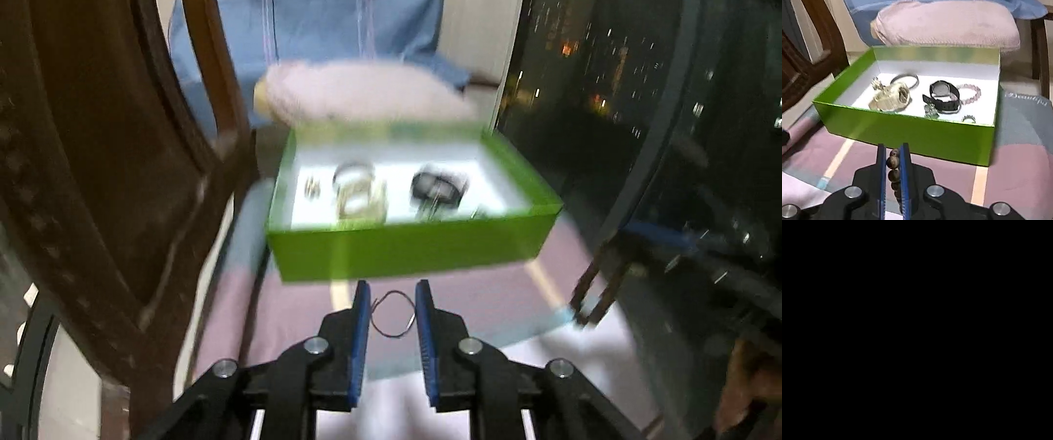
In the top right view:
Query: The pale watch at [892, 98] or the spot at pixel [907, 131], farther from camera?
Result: The pale watch at [892, 98]
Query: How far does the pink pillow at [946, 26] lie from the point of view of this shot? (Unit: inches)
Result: 18.4 in
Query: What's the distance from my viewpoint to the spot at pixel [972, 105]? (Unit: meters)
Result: 0.360 m
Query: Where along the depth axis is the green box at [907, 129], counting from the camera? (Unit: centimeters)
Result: 26.8 cm
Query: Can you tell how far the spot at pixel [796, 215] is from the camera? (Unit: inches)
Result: 2.3 in
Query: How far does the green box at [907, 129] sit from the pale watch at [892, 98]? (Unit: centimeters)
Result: 10.3 cm
